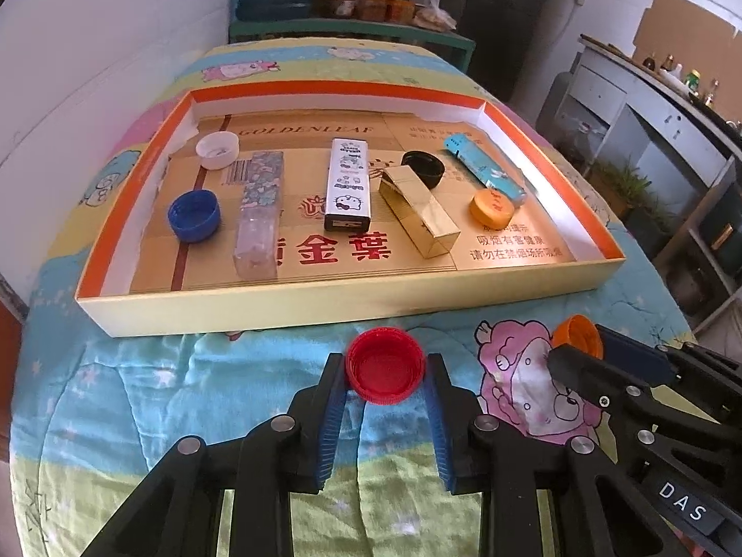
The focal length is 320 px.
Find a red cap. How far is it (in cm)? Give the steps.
Position in the image: (383, 360)
Endpoints: (385, 327), (385, 404)
Span in pixels = 404 - 327 = 77 px
Real span ≈ 3.1 cm
Depth = focal length * real span / span in pixels = 320 * 3.1 / 77 = 12.9 cm
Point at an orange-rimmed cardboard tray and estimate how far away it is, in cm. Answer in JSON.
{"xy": [142, 282], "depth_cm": 13.0}
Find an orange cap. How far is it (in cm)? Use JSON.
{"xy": [492, 209], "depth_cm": 19.5}
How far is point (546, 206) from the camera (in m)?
0.234
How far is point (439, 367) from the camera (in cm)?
10.9
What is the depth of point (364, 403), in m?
0.122
